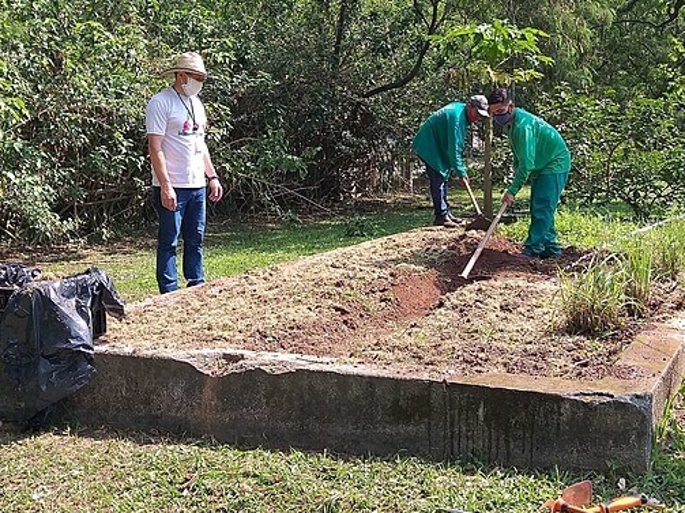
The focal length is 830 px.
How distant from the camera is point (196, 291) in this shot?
5.64 metres

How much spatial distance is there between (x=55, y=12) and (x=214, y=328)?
20.3 ft

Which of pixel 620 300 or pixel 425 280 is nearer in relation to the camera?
pixel 620 300

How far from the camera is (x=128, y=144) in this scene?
9946 mm

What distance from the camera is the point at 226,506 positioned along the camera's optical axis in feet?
10.7

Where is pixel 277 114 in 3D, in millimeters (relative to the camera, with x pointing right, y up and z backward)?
(-990, 2162, -12683)

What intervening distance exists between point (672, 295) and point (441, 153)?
401 centimetres

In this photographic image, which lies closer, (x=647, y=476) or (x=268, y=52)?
(x=647, y=476)

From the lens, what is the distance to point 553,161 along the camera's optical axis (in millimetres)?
6713

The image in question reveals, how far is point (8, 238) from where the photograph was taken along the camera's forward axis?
32.7 ft

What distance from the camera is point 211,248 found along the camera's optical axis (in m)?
10.2

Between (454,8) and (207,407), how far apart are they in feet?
39.7

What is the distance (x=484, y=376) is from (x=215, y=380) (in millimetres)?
1236

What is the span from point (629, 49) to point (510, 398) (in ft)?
58.9

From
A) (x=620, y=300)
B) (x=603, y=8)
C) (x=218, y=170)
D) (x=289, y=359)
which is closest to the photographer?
(x=289, y=359)

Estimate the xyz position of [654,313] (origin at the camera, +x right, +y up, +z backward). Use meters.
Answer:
(1.79, -0.33, -4.69)

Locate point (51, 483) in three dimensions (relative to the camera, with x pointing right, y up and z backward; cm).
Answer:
(-121, -94, -358)

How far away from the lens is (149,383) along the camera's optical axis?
4.06 m

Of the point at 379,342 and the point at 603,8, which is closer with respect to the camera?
the point at 379,342

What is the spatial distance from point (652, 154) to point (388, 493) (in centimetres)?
786

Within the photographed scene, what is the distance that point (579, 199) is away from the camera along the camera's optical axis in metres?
10.5

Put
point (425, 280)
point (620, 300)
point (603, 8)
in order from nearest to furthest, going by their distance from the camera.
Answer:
point (620, 300) < point (425, 280) < point (603, 8)

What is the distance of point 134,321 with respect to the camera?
4.84 metres
